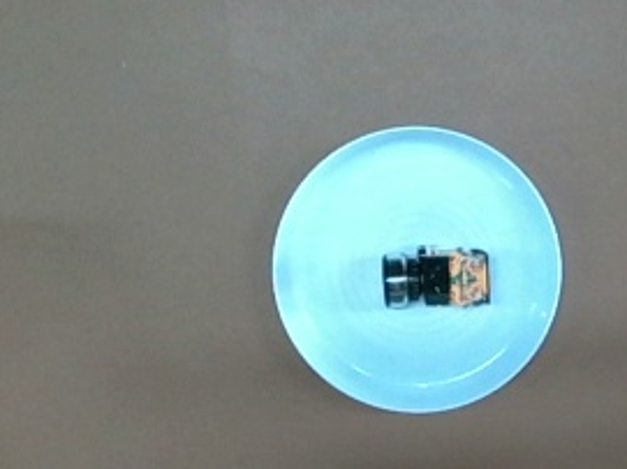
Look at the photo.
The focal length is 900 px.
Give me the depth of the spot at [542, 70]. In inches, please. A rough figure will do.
That's 22in.

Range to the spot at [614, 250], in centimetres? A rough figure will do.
The depth is 57cm.

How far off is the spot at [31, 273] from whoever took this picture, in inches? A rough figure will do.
Approximately 25in.

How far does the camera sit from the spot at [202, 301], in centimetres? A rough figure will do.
61cm or so.

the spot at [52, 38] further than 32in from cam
no

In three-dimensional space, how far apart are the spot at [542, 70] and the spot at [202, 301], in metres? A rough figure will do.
Approximately 0.27m.

